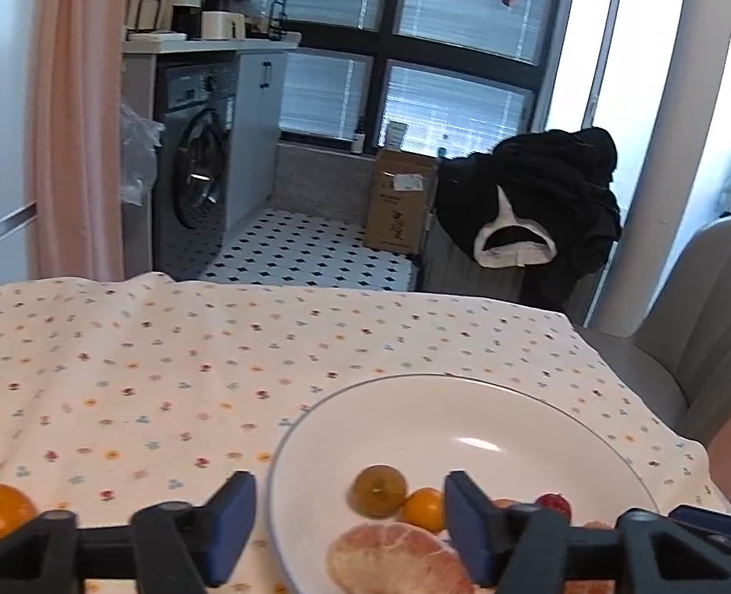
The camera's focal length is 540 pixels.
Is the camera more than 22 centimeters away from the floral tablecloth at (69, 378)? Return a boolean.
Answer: true
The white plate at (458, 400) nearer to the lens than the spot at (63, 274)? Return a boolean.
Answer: true
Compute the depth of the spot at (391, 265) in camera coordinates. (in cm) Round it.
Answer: 238 centimeters
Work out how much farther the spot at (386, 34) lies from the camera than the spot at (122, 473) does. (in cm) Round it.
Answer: 220 centimeters
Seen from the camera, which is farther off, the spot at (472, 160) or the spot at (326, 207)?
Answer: the spot at (326, 207)
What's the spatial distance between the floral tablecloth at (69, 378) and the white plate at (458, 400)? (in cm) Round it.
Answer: 24 centimeters
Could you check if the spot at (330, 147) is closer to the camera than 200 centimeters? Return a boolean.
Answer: false
